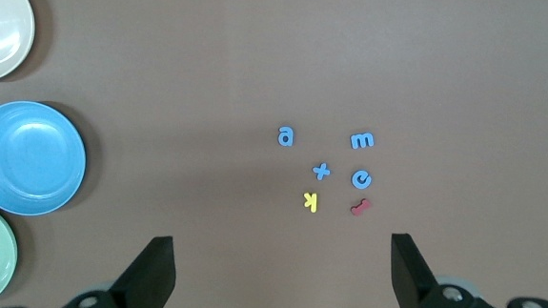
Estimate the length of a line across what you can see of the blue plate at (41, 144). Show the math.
Real size ≈ 19.0 cm
Edges: (42, 104), (42, 214)
Size in pixels = 214 − 104 = 110 px
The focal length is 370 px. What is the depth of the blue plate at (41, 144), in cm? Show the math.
Distance from the camera = focal length × real size / size in pixels = 370 × 19.0 / 110 = 63.9 cm
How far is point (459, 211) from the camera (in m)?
0.648
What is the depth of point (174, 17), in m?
0.625
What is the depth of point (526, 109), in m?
0.631
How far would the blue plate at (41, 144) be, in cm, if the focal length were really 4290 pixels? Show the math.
Distance from the camera = focal length × real size / size in pixels = 4290 × 19.0 / 110 = 741.0 cm
